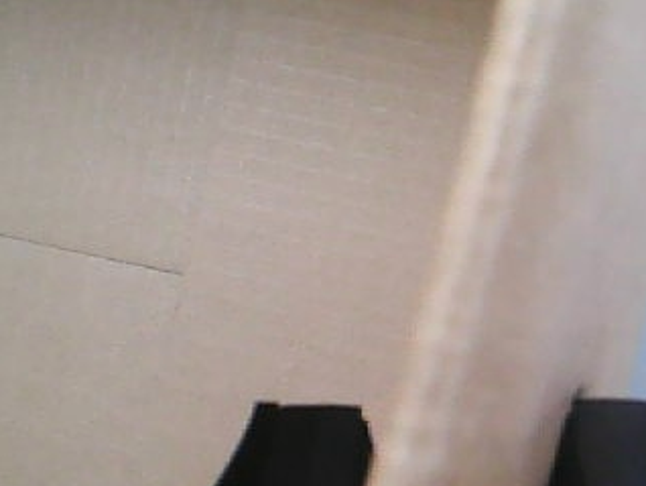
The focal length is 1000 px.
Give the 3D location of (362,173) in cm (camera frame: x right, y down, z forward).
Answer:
(1.3, -2.3, 32.8)

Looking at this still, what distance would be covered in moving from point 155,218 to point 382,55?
0.096m

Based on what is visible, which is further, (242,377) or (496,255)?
(242,377)

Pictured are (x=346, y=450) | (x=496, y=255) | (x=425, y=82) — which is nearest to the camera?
(x=496, y=255)

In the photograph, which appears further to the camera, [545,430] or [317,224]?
[317,224]

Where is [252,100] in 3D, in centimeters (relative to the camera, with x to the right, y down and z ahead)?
(-2.4, -4.8, 34.5)

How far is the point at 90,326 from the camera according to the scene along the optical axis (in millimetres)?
356

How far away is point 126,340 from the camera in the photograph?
35.2 centimetres

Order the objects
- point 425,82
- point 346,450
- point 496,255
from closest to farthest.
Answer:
point 496,255, point 346,450, point 425,82

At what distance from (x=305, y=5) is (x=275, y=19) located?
0.47 inches

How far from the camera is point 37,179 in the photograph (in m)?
0.368

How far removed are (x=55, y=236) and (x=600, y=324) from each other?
10.57 inches

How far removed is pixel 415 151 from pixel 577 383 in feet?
0.706

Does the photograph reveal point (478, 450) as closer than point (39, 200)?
Yes

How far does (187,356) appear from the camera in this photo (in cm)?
34.6

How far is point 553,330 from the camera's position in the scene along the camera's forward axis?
9.4cm

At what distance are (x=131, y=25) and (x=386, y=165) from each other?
107mm

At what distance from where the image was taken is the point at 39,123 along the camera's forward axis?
0.370 meters

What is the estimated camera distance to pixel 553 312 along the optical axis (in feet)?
0.309

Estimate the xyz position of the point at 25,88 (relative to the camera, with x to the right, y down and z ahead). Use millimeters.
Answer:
(-104, -55, 373)

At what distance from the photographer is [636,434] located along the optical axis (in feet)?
0.327

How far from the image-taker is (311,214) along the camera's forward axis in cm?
33.6
